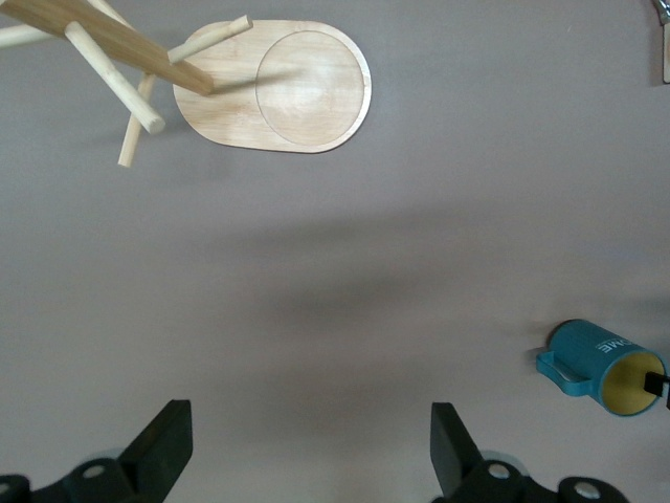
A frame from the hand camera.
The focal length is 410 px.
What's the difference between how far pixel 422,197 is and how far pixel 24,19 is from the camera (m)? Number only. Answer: 0.291
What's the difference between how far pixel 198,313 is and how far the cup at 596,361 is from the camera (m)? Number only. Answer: 0.076
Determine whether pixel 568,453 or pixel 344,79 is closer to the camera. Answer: pixel 344,79
